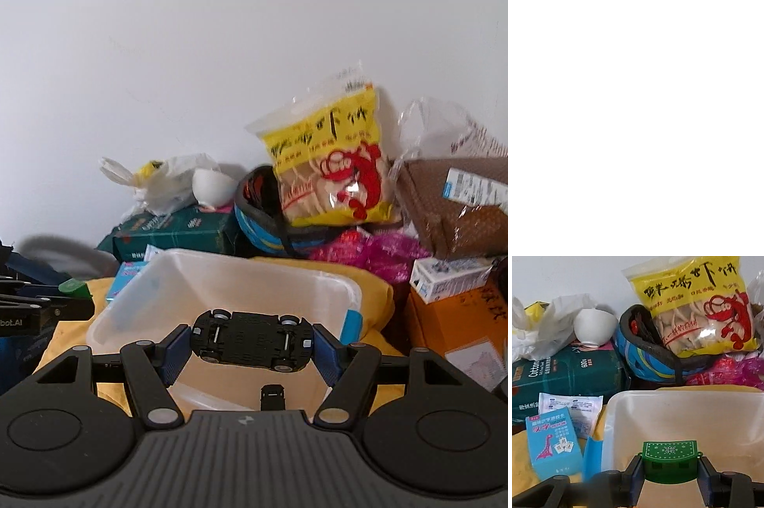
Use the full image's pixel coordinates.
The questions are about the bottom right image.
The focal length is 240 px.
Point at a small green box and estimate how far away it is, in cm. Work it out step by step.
Position in the image: (670, 460)
Endpoints: (643, 463), (698, 462)
Size in the image = sqrt((698 - 643)**2 + (463 - 462)**2) = 55 px
True size ~ 3.2 cm
Distance from the camera = focal length * true size / size in the image = 240 * 3.2 / 55 = 14.0 cm
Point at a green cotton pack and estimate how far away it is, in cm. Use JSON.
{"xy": [558, 378], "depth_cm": 40.2}
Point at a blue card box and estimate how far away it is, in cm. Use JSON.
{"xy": [553, 440], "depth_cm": 32.5}
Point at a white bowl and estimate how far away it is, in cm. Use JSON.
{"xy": [593, 324], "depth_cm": 43.7}
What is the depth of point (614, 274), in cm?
47.2
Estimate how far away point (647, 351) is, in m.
0.44
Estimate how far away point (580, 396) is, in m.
0.42
